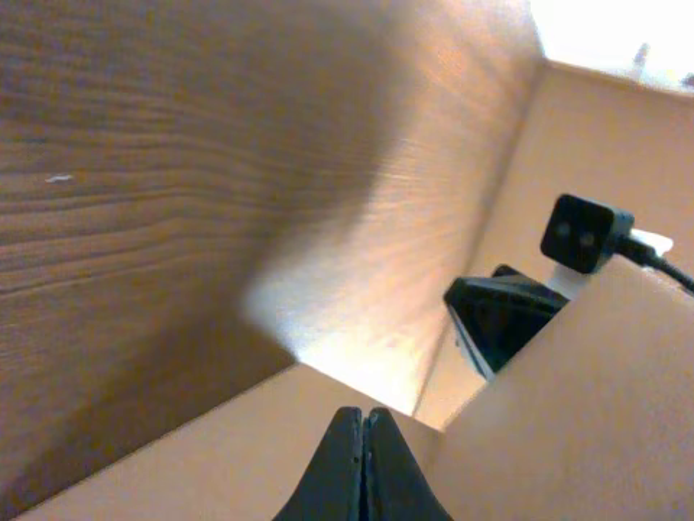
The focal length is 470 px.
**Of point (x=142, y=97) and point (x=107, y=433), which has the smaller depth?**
point (x=142, y=97)

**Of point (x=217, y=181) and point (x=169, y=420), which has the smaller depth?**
point (x=217, y=181)

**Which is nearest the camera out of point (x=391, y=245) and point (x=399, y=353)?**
point (x=391, y=245)

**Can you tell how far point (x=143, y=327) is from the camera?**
17.0 centimetres

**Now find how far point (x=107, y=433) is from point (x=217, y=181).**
10.0 centimetres

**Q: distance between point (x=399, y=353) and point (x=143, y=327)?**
42.8 centimetres

